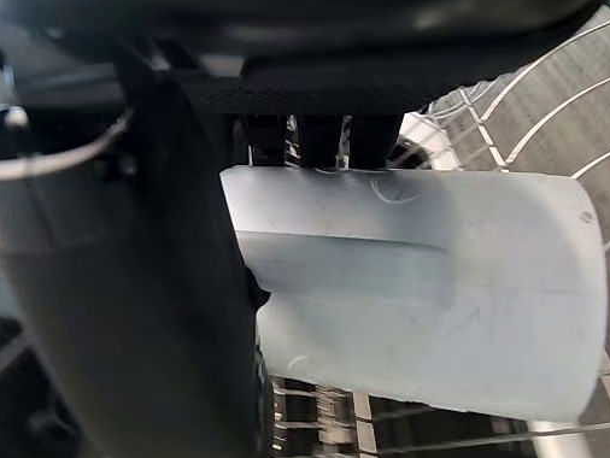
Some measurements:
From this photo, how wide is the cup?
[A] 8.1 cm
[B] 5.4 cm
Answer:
A
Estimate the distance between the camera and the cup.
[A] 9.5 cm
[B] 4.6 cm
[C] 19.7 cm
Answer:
A
